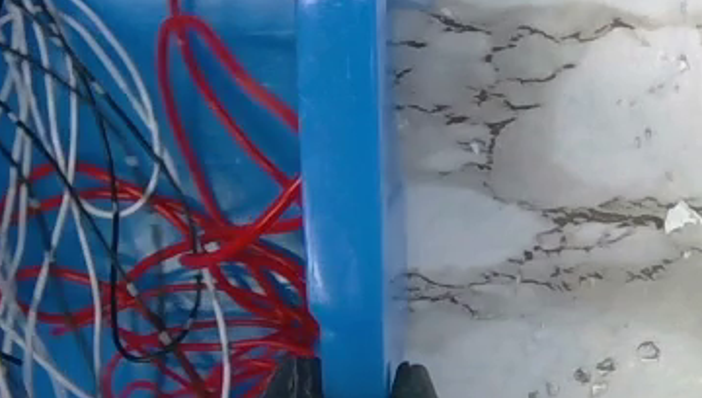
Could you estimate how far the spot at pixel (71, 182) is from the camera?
24 cm.
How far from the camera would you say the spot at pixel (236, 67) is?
23 cm.
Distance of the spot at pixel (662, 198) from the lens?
22 cm.
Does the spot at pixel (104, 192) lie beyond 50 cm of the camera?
Nope.
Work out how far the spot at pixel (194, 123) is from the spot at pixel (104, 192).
3 cm.
